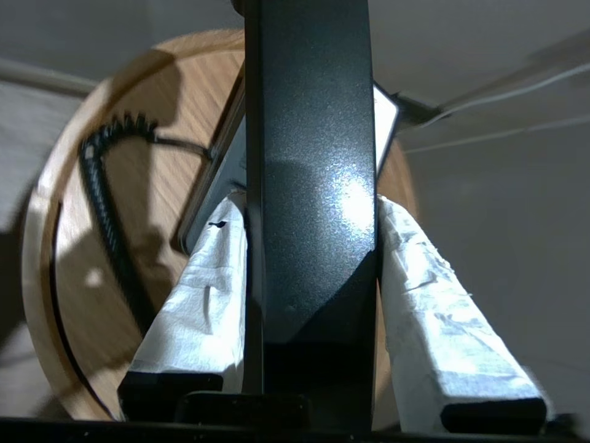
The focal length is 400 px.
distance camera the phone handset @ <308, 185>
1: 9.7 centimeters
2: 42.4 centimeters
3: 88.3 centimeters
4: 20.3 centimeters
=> 1
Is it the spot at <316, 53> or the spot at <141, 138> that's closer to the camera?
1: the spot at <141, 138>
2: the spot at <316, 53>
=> 2
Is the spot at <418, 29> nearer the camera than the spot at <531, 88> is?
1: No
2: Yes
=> 2
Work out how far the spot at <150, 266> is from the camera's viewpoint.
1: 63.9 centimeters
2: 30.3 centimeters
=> 2
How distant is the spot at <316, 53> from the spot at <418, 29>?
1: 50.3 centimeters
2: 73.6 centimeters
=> 1
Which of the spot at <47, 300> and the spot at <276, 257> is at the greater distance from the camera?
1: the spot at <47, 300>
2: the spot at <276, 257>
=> 1
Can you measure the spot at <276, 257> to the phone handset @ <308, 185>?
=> 1.9 centimeters.
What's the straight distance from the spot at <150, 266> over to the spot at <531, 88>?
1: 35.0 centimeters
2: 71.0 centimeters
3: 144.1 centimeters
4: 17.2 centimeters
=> 2
